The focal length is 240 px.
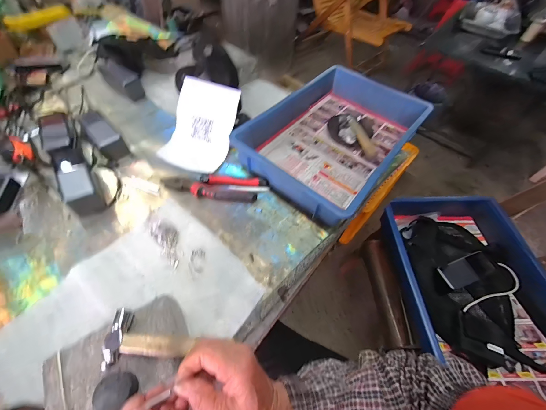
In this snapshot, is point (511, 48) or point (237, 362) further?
point (511, 48)

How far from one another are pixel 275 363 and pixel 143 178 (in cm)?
45.6

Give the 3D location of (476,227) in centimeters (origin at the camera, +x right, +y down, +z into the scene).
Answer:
(53.1, 5.9, 62.6)

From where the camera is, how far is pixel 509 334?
481mm

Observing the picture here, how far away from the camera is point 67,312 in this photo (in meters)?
0.361

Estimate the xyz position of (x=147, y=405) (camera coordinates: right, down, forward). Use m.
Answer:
(-0.114, 0.182, 0.218)

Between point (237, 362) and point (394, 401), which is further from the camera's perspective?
point (394, 401)

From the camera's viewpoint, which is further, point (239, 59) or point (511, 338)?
point (239, 59)

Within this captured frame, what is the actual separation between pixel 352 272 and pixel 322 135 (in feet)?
2.089

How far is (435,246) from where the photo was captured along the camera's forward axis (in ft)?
1.891

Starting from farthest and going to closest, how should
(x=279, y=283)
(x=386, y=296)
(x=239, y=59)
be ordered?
(x=239, y=59)
(x=386, y=296)
(x=279, y=283)

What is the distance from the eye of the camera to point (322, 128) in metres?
0.634

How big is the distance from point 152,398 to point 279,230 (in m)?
0.305

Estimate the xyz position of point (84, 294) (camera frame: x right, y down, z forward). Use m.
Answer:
(-0.295, 0.140, 0.376)

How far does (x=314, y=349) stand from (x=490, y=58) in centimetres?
196.7

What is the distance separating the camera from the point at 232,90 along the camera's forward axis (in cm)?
53.7

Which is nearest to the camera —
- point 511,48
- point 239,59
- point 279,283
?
point 279,283

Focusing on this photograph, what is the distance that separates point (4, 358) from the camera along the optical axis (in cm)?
32.8

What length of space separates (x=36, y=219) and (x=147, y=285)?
0.737ft

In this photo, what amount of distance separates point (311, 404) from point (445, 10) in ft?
9.067

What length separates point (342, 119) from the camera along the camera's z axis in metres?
0.631

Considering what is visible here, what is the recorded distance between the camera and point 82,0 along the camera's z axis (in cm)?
91.9

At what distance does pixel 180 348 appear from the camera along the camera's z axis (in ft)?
0.949
